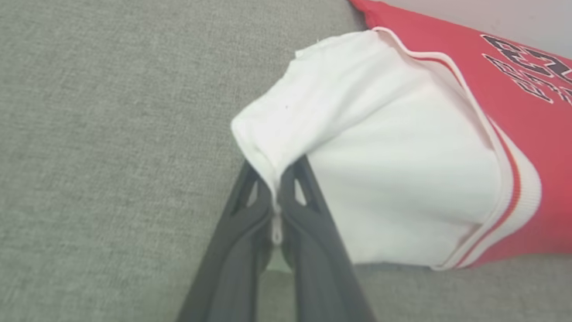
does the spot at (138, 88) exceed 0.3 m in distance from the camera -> no
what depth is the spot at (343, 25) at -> 0.279 m
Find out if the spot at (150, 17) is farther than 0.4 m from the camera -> no
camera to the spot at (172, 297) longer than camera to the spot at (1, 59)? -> no
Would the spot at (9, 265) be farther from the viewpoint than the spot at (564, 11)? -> no
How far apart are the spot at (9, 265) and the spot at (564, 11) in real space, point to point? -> 0.632 m
